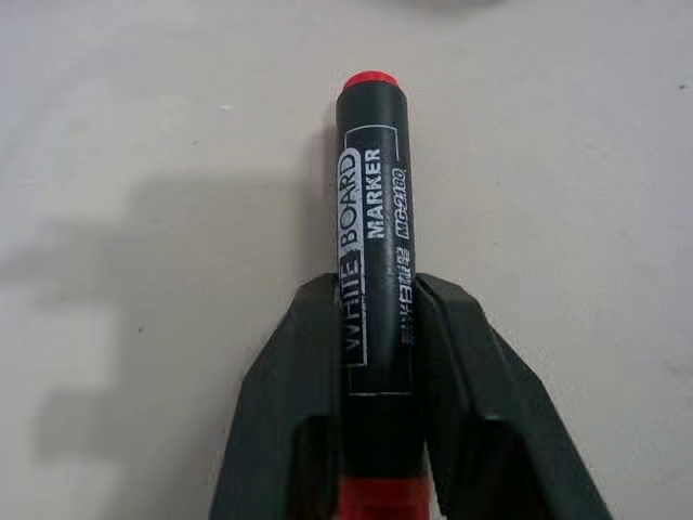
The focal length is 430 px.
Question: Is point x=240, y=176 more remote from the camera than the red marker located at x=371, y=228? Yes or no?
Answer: yes

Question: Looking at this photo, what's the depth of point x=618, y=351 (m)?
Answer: approx. 0.096 m

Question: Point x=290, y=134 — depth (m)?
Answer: approx. 0.120 m

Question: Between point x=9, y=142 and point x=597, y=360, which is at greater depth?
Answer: point x=9, y=142

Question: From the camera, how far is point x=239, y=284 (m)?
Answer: approx. 0.106 m

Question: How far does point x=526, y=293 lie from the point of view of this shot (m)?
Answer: approx. 0.101 m

